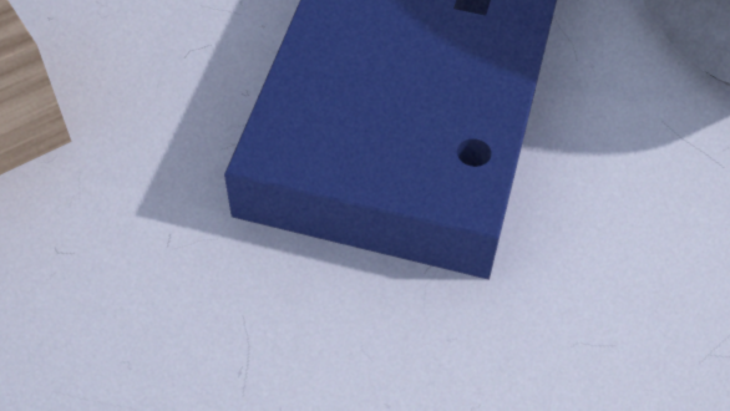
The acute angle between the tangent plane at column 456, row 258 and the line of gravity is 0°.
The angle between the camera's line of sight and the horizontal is 56°.
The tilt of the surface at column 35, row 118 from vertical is 0°.
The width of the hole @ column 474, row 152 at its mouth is 0.8cm.
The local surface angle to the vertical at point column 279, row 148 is 90°.
